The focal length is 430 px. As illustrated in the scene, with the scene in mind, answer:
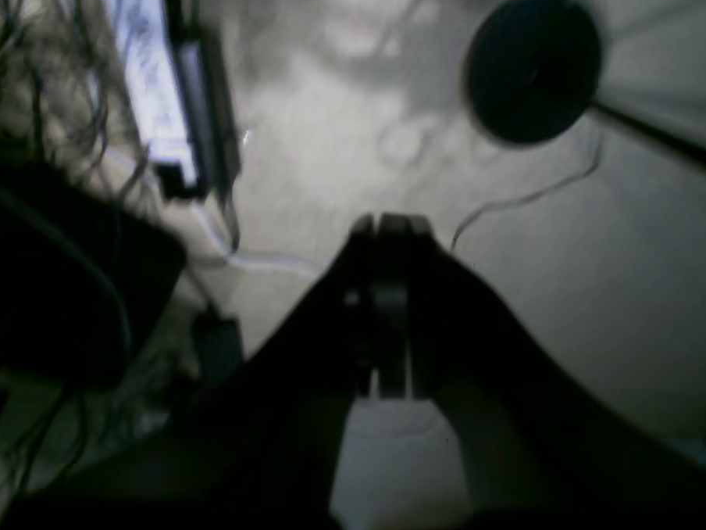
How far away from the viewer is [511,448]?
0.196ft

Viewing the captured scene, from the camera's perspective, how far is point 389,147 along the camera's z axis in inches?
11.58

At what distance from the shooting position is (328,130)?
0.288 m

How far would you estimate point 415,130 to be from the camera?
28.9 centimetres

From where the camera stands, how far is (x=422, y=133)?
0.290 metres

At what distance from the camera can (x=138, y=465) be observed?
0.054 metres

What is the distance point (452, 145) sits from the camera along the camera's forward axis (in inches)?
11.59

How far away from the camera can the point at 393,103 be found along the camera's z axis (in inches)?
11.05

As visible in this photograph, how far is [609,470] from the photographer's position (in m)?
0.048
